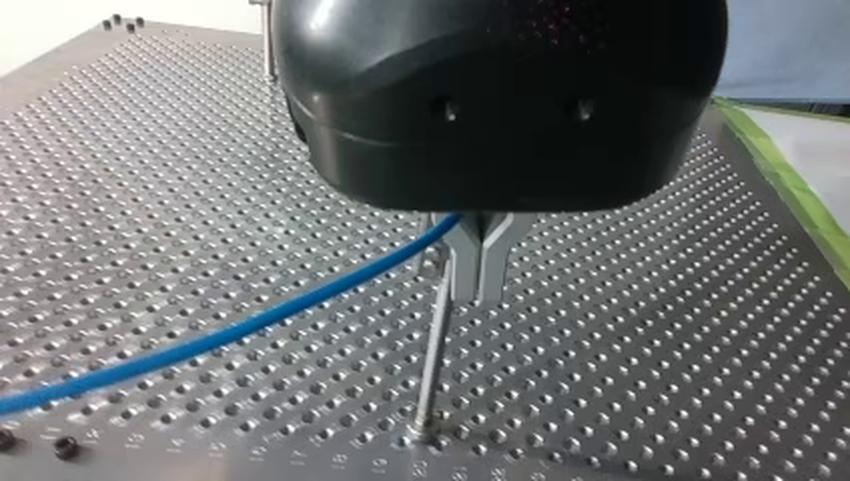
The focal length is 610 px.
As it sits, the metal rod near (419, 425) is four inches tall.
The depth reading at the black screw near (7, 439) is eleven inches.
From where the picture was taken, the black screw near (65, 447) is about eleven inches away.
